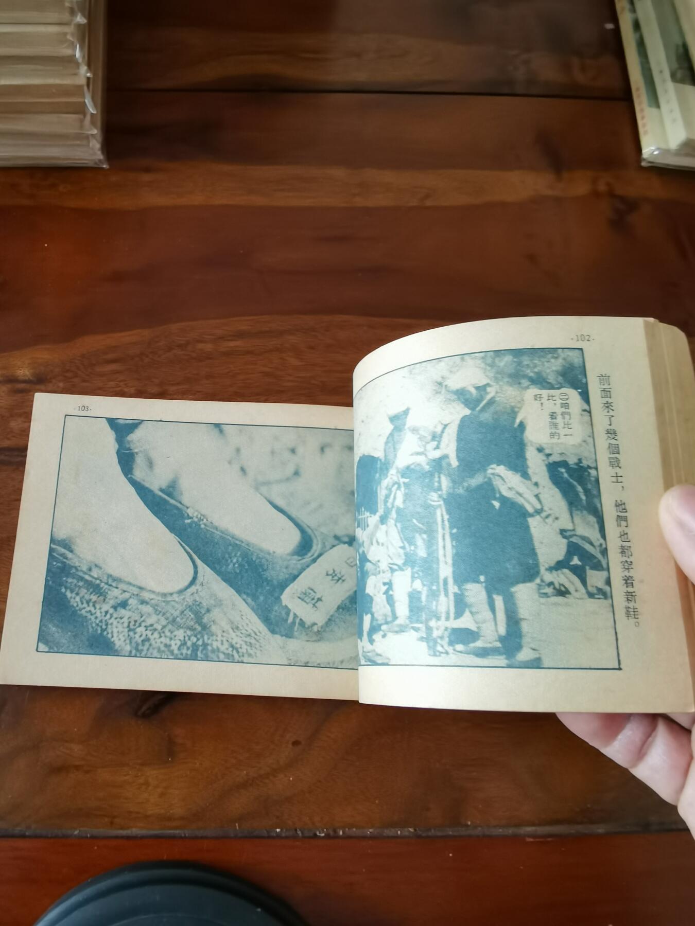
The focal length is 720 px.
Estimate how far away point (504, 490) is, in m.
0.182
